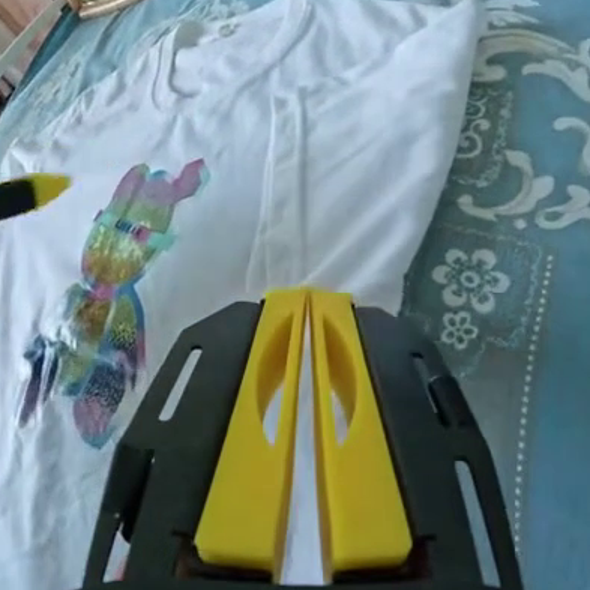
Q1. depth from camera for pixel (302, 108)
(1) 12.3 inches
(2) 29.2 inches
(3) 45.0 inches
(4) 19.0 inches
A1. 1

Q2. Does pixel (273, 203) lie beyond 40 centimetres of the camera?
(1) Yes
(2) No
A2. 2

